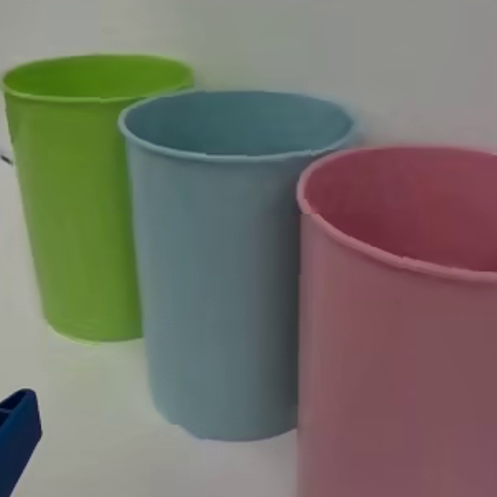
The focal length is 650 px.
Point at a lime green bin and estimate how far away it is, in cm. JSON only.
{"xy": [69, 150], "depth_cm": 49.2}
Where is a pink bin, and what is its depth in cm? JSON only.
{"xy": [423, 310], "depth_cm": 27.3}
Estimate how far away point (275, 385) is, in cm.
45.6
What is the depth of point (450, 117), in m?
0.44
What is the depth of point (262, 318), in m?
0.43
